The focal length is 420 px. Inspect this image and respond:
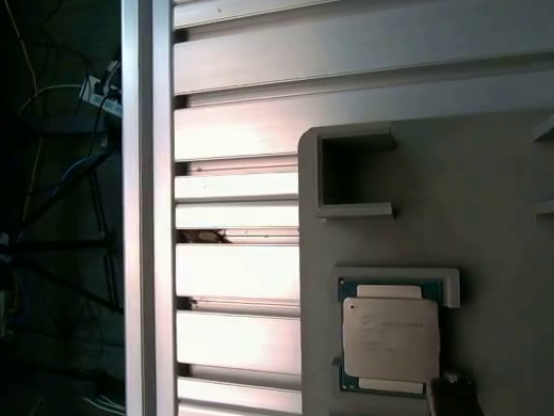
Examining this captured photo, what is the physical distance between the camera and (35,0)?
133.4 cm

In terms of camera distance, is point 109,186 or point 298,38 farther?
point 109,186

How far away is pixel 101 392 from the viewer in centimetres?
128.8

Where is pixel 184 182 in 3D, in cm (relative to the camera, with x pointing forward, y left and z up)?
(27.8, 6.1, 1.6)

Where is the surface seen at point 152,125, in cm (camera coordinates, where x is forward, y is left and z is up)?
(28.7, 8.4, 5.6)

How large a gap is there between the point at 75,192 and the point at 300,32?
4.043 feet

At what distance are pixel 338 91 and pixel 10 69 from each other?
57.86 inches

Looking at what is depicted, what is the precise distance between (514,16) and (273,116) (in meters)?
0.14

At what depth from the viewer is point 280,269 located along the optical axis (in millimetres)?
274

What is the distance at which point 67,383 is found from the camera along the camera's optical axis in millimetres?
1299

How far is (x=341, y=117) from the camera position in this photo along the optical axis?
258 mm

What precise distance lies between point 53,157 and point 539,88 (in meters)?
1.39

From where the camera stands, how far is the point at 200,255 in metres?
0.28

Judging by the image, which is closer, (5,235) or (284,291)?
(284,291)

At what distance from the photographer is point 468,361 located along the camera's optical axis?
0.724 feet

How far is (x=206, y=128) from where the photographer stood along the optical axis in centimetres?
27.3

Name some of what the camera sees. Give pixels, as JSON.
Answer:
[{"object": "cpu", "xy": [390, 338]}]
